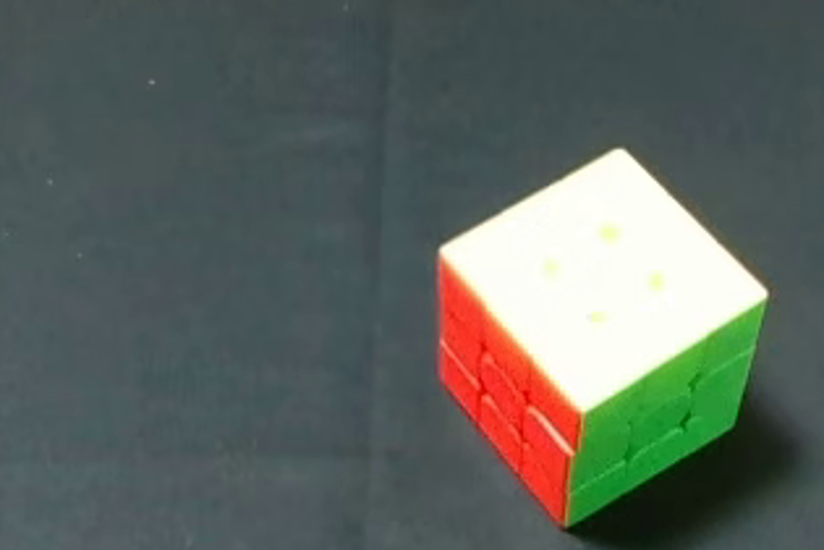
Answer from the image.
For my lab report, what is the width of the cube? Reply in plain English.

The span of the cube from edge to edge is 0.077 m.

